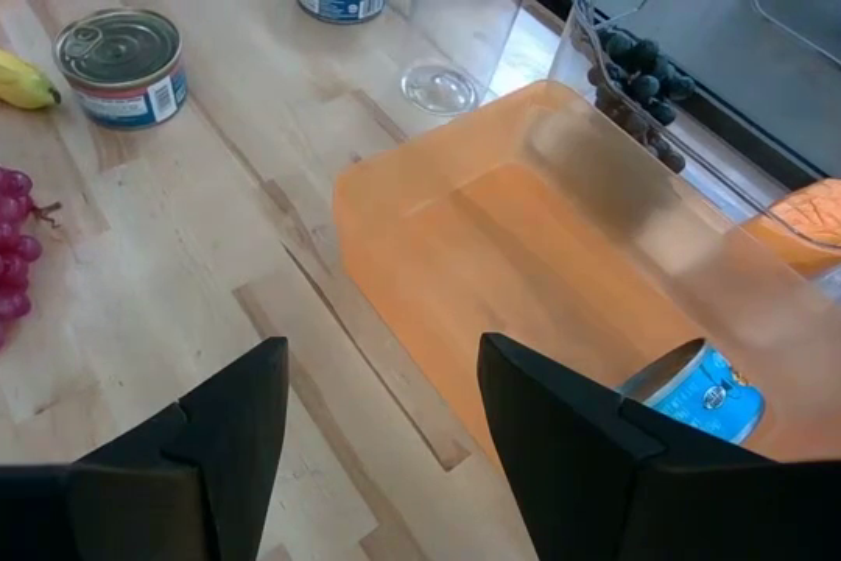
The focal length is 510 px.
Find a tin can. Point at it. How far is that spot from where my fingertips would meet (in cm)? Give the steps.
Where the fingertips would meet: at (395, 362), depth ≈ 10.9 cm
Tin can: at (119, 47), depth ≈ 35.2 cm
Ahead = object depth − fingertip depth = 35.2 − 10.9 = 24.3 cm
Right of the fingertips ≈ -16.9 cm
Down from the fingertips ≈ -17.8 cm
Distance = √(ahead² + right² + down²) = √(24.3² + (-16.9)² + (-17.8)²) = 34.5 cm
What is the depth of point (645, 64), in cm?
38.4
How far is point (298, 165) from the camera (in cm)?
36.5
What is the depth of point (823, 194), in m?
0.321
